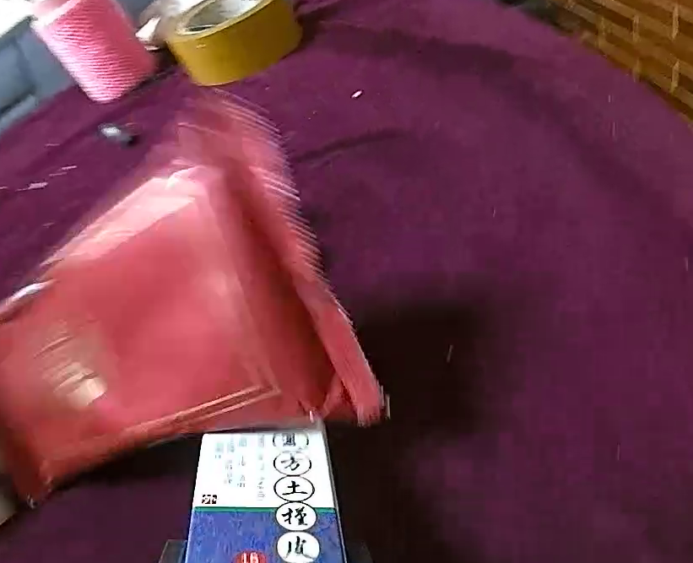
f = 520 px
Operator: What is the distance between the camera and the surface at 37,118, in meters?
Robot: Maybe 0.567 m.
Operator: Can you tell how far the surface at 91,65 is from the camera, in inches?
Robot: I'd estimate 17.7 in.
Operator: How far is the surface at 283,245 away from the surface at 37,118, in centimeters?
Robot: Looks like 61.0 cm.
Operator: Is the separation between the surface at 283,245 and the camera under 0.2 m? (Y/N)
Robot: Y
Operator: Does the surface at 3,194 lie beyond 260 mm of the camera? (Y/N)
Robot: Y
